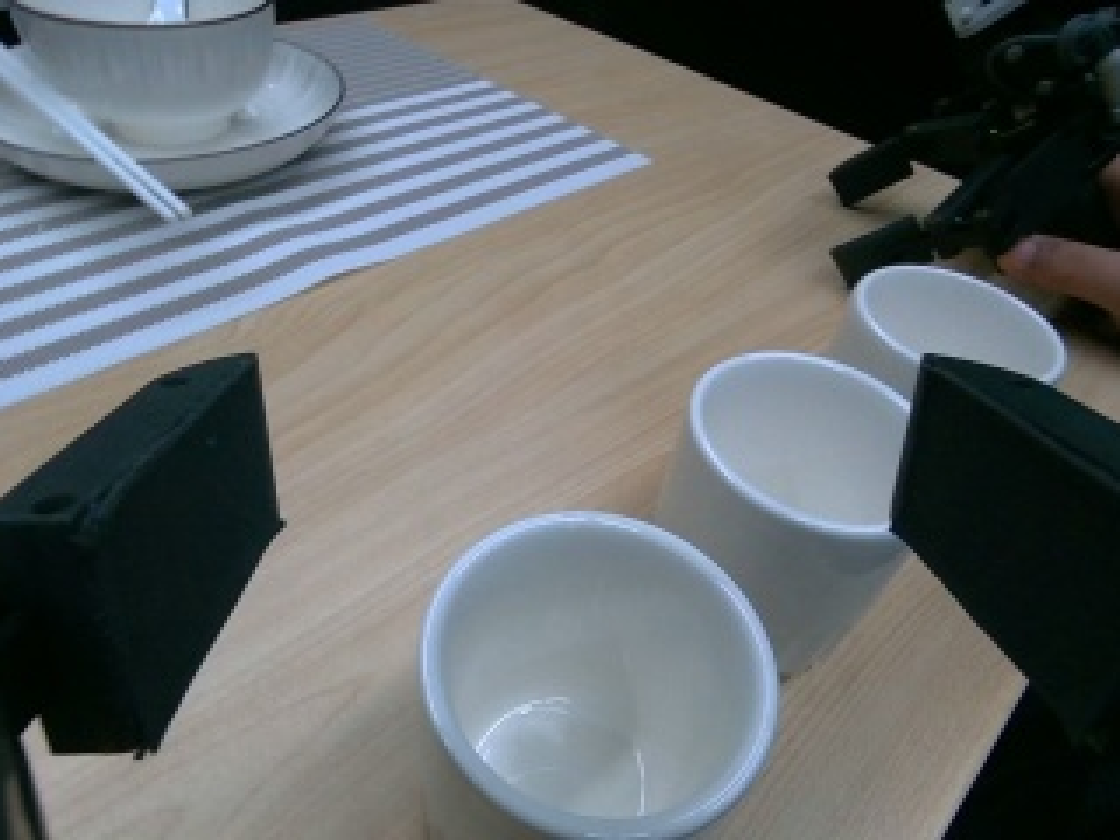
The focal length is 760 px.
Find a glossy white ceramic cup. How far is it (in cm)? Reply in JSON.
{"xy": [922, 306], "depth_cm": 25.1}
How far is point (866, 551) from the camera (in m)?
0.164
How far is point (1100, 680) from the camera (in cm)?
6.9
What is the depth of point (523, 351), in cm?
30.5
